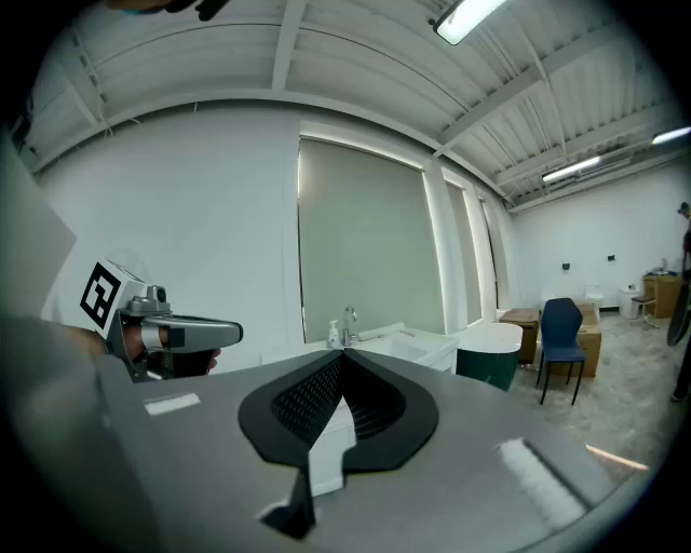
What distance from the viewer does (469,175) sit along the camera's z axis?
211.1cm

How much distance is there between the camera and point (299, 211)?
1.18 metres

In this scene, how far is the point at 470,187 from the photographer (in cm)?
212.8

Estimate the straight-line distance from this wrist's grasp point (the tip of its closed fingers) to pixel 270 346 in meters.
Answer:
0.94

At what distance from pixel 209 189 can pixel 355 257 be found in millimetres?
1162

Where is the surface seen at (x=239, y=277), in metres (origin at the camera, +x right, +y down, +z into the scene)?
(-0.615, 0.028, 0.836)

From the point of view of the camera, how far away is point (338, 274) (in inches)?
48.82

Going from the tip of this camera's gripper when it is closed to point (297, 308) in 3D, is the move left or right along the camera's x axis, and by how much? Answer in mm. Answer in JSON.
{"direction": "left", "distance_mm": 288}

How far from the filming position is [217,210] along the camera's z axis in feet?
2.68

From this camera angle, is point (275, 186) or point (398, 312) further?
point (398, 312)

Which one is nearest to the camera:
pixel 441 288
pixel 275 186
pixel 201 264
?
pixel 201 264

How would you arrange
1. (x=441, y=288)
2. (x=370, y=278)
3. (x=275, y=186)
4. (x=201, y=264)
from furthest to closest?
(x=441, y=288) → (x=370, y=278) → (x=275, y=186) → (x=201, y=264)

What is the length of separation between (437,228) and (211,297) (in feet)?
7.26

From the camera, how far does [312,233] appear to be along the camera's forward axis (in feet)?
3.92

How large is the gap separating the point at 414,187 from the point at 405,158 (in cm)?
37.8

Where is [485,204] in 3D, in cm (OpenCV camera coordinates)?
(246.7, -120.0, 225.0)

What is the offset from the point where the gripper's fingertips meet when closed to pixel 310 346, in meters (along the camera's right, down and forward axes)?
(-0.213, 0.400, 0.825)

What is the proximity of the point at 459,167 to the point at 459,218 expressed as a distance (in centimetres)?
86.0

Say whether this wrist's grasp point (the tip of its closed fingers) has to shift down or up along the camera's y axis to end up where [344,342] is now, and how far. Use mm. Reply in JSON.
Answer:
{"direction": "down", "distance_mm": 396}

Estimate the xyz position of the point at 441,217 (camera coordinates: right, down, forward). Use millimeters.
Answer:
(1120, -646, 1718)

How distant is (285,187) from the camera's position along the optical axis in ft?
3.30

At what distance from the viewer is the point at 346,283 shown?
4.121 ft

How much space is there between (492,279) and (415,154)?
6.796 ft

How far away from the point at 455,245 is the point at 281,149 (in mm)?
1966

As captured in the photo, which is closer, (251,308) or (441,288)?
(251,308)

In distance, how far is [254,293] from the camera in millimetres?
860

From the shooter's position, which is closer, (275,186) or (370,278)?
(275,186)
